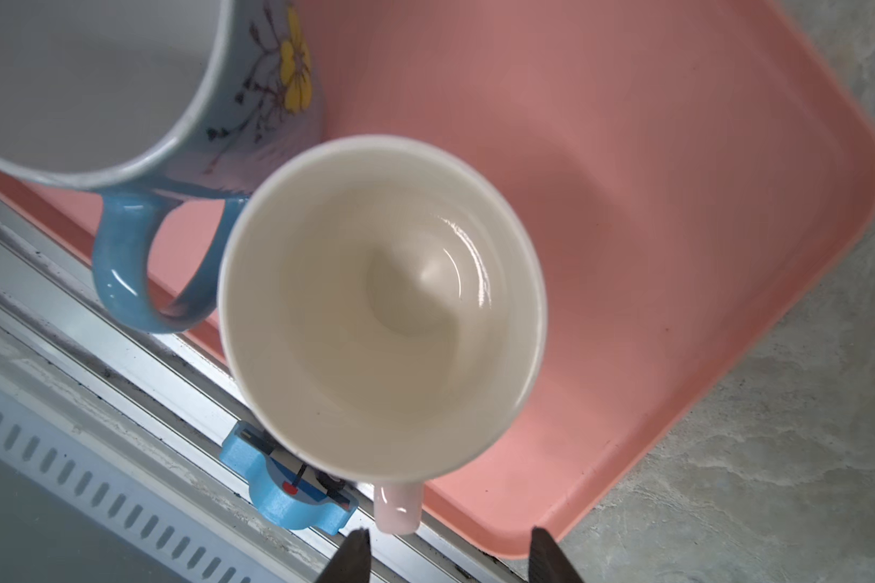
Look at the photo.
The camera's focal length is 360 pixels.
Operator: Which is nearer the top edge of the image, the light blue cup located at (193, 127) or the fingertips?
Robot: The light blue cup located at (193, 127) is closer to the top edge than the fingertips.
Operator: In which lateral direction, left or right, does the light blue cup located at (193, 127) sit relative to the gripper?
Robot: Left for the light blue cup located at (193, 127).
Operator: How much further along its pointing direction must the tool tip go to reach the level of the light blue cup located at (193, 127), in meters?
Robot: I'd say 0.028 m.
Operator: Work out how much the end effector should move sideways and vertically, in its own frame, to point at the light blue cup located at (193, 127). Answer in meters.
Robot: Go 0.056 m left and 0.091 m up.
